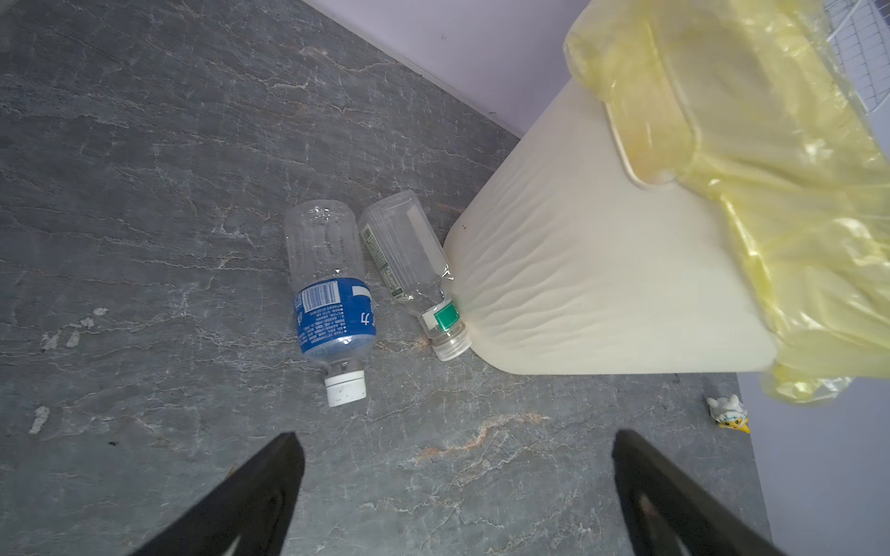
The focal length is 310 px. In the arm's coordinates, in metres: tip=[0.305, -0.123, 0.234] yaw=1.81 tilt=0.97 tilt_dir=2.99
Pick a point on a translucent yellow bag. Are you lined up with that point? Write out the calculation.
Translucent yellow bag: at (771, 145)
Going straight down, the gripper lands at: (325, 431)
Offset right in the picture: about 0.091 m
Offset up in the picture: about 0.092 m
Picture right, in the arm's axes = (cos(yaw), sin(yaw)) = (cos(1.81), sin(1.81)) = (-0.237, 0.972)
Picture up, in the arm's axes = (-sin(yaw), cos(yaw)) = (-0.972, -0.237)
Move = offset right * picture right + offset up * picture up = 0.091 * (-0.237, 0.972) + 0.092 * (-0.972, -0.237) = (-0.111, 0.067) m
Target = tip + move = (0.305, -0.123) + (-0.111, 0.067) = (0.194, -0.056) m
Distance to move = sqrt((-0.111)^2 + 0.067^2) = 0.130 m
Lined up (within 0.02 m)? 0.130 >= 0.02, so no
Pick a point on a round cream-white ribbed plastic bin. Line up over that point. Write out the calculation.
Round cream-white ribbed plastic bin: at (602, 270)
Going straight down, the gripper lands at: (325, 431)
Offset right in the picture: about 0.111 m
Offset up in the picture: about 0.083 m
Picture right, in the arm's axes = (cos(yaw), sin(yaw)) = (cos(1.81), sin(1.81)) = (-0.237, 0.972)
Picture up, in the arm's axes = (-sin(yaw), cos(yaw)) = (-0.972, -0.237)
Move = offset right * picture right + offset up * picture up = 0.111 * (-0.237, 0.972) + 0.083 * (-0.972, -0.237) = (-0.107, 0.088) m
Target = tip + move = (0.305, -0.123) + (-0.107, 0.088) = (0.198, -0.035) m
Distance to move = sqrt((-0.107)^2 + 0.088^2) = 0.139 m
Already lined up (within 0.02 m)? 0.139 >= 0.02, so no
